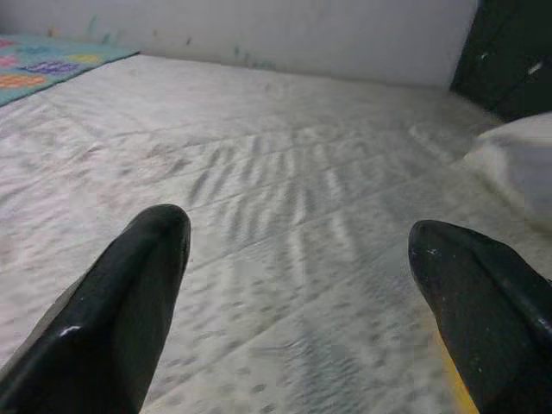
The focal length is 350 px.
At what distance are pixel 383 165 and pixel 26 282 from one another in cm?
57.0

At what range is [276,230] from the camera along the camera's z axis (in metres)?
0.44

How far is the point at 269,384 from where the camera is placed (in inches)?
10.35

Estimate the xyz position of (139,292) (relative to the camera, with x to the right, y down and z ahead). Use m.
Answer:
(-0.027, 0.017, 0.067)

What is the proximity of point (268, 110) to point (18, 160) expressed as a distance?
0.54 meters

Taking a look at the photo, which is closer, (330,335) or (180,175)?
(330,335)

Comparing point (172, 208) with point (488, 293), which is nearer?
point (488, 293)

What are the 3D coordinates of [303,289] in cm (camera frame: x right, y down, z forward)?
(2.4, 8.4, 35.2)

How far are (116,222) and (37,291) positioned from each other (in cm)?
11.9

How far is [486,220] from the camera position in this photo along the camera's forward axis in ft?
1.76

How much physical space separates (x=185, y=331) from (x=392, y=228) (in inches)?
11.91

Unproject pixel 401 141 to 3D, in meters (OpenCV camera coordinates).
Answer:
(0.282, -0.150, 0.808)

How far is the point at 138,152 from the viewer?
1.928 ft

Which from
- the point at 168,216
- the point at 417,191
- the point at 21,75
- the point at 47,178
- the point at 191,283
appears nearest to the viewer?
the point at 168,216

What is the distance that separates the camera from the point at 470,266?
74mm

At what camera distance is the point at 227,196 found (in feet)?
1.62

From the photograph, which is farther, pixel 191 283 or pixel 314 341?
pixel 191 283

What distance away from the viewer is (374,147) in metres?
0.74

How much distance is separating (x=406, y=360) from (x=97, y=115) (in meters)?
0.72

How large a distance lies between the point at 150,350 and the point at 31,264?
1.127 feet

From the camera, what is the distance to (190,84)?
3.376ft

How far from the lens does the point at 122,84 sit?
94.4 centimetres

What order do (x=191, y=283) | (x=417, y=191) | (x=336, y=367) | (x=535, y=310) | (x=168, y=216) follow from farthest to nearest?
(x=417, y=191)
(x=191, y=283)
(x=336, y=367)
(x=168, y=216)
(x=535, y=310)
